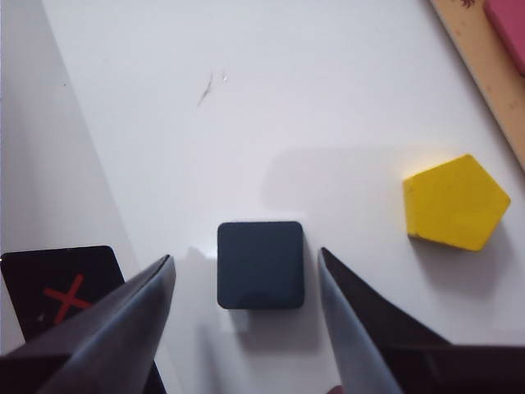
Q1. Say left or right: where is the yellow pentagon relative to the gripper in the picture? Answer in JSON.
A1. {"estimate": "right"}

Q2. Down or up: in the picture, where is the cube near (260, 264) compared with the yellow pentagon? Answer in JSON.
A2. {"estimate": "down"}

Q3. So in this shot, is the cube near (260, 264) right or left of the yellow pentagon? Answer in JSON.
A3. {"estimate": "left"}

